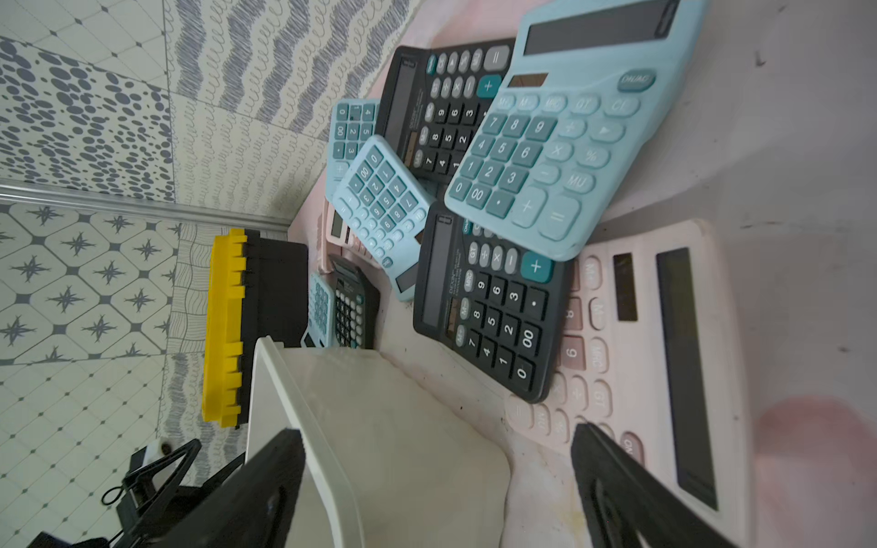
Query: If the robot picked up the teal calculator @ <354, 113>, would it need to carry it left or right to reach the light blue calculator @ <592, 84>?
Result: Right.
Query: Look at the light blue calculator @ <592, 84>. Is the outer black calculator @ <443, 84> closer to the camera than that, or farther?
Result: Farther.
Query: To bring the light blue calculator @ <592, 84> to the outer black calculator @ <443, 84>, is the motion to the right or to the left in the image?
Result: Left.
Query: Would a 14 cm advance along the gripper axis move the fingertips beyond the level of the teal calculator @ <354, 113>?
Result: No.
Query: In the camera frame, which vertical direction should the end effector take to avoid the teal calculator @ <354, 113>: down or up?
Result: Down.
